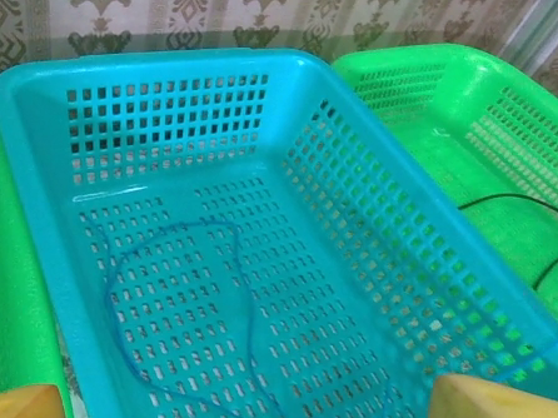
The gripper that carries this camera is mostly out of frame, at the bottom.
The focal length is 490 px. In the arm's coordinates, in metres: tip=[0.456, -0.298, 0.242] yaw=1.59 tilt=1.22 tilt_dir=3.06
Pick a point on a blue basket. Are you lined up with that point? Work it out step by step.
Blue basket: pixel (298, 284)
Going straight down, the gripper lands: below the picture
Gap right in the picture: about 0.100 m
Gap up in the picture: about 0.192 m
Picture right, in the arm's axes = (cos(yaw), sin(yaw)) = (cos(1.59), sin(1.59)) = (-0.019, 1.000)
Picture up, in the arm's axes = (-sin(yaw), cos(yaw)) = (-1.000, -0.019)
Move = gap right * picture right + gap up * picture up = 0.100 * (-0.019, 1.000) + 0.192 * (-1.000, -0.019) = (-0.194, 0.096) m
Target = tip + move = (0.456, -0.298) + (-0.194, 0.096) = (0.262, -0.202) m
Distance to move = sqrt((-0.194)^2 + 0.096^2) = 0.216 m
Lined up (within 0.02 m)? 0.216 >= 0.02, so no
